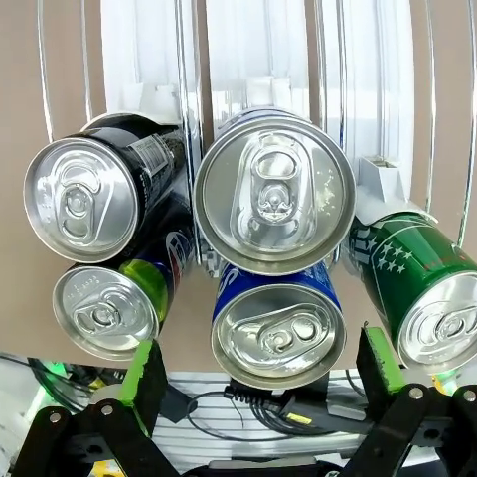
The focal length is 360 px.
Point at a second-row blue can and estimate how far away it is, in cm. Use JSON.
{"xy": [278, 332], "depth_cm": 13.0}
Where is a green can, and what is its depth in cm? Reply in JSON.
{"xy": [435, 300], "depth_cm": 12.2}
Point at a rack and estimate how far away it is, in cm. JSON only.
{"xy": [329, 98], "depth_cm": 22.0}
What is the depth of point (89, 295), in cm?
15.1
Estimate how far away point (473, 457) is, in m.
0.071
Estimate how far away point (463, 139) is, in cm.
22.8
